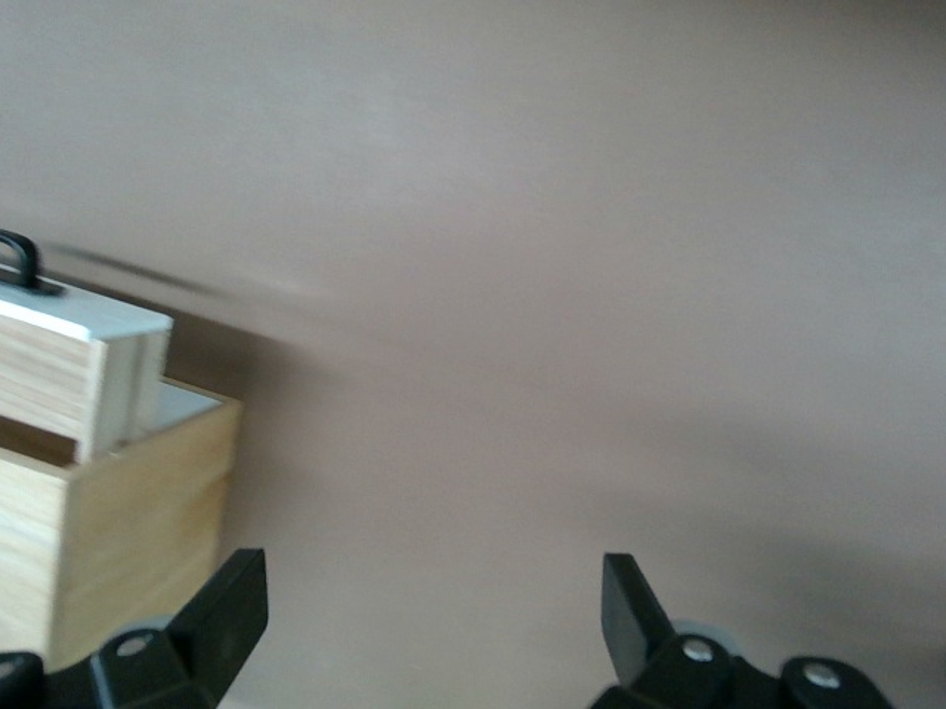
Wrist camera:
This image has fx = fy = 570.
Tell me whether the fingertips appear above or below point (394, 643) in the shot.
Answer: In the shot, the fingertips are above point (394, 643).
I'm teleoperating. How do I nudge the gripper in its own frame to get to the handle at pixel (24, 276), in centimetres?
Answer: Move 30.4 centimetres to the left, 8.8 centimetres up and 24.9 centimetres forward.
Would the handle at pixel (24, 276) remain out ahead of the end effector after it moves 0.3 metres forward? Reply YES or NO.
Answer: NO
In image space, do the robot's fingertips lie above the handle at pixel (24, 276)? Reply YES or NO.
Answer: NO.
